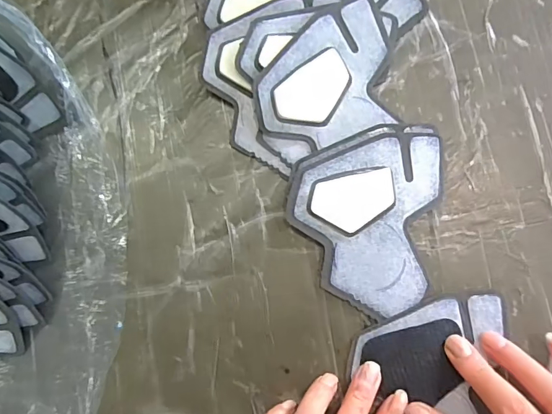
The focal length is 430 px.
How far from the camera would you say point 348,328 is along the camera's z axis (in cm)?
28.5

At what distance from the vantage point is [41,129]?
1.073 feet

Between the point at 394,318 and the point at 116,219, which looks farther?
the point at 116,219

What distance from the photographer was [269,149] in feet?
0.986

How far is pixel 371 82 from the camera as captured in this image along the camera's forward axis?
0.291 metres

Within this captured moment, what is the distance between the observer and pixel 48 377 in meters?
0.313

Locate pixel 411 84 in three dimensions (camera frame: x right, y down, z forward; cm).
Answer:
(9.3, -8.5, 29.3)

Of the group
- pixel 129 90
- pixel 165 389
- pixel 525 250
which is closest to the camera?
pixel 525 250

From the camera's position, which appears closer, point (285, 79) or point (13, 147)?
point (285, 79)

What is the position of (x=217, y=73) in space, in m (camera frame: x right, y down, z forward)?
(-0.042, -0.095, 0.305)

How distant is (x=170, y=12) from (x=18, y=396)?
303 millimetres

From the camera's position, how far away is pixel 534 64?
28.0cm

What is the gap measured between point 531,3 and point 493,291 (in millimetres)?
195

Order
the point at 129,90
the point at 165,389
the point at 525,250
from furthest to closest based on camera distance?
1. the point at 129,90
2. the point at 165,389
3. the point at 525,250

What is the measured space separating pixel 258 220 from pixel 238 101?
8.6 cm

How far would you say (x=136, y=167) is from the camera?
323mm

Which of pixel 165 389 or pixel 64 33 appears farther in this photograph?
pixel 64 33

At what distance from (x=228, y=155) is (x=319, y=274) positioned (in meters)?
0.108

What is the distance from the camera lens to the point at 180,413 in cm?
29.6

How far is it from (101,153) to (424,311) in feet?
0.844

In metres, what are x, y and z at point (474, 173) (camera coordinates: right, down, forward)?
(0.133, -0.023, 0.282)

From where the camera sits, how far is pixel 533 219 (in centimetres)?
27.3

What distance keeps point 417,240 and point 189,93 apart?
0.196 meters
